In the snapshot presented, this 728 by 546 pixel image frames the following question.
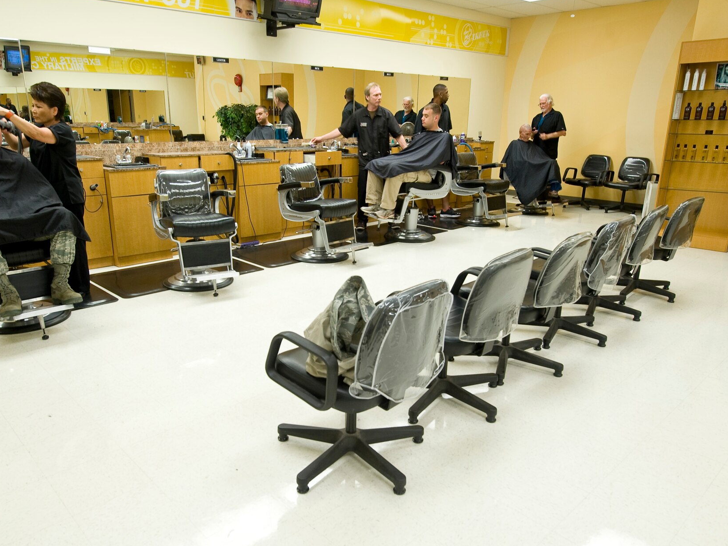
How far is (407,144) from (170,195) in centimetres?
292

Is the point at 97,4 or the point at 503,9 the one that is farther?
the point at 503,9

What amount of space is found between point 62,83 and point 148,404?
10.9 ft

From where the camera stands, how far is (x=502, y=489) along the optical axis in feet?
6.26

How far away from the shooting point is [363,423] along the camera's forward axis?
229 cm

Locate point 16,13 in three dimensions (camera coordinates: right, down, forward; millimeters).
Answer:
(-2650, -1970, 3983)

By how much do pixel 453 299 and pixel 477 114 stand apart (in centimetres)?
670

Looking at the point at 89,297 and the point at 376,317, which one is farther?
the point at 89,297

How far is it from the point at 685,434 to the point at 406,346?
4.76 ft

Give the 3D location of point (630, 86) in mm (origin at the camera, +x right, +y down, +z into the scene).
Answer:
(3648, -2554, 7585)

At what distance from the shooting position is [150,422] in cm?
223

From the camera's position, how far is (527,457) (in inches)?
82.7

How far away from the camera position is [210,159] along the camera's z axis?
4.91m

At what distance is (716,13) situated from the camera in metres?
5.62

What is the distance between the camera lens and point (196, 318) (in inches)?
135

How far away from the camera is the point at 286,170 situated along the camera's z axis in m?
4.71

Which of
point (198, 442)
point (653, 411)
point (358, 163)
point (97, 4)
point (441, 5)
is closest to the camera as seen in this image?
point (198, 442)

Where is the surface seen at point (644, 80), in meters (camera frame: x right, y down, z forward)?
(3.76, -2.59, 7.45)

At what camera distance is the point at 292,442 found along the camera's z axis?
2.14 m

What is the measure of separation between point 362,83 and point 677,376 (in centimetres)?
519

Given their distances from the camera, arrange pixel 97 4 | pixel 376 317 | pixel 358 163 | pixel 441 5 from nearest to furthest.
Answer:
pixel 376 317, pixel 97 4, pixel 358 163, pixel 441 5

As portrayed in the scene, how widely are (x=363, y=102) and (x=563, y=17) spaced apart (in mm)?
3578

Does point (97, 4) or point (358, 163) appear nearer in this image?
point (97, 4)
